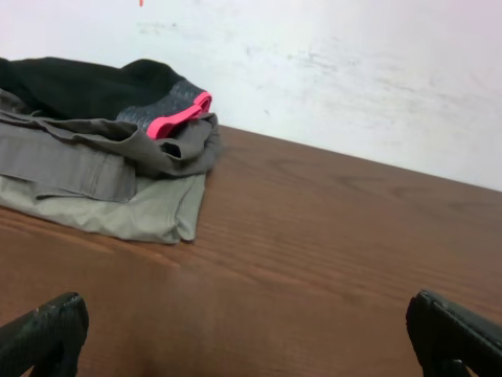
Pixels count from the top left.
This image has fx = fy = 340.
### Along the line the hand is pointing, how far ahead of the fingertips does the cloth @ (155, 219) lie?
19.7 centimetres

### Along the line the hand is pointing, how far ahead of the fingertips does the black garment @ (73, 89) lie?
30.9 centimetres

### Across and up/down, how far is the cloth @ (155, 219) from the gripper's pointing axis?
left: 8.6 centimetres / down: 9.0 centimetres

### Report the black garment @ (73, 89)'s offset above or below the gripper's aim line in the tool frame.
up: 0.7 centimetres

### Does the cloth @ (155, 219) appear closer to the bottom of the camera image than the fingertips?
no

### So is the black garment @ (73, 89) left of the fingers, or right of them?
left

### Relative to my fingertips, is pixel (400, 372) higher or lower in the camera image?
lower

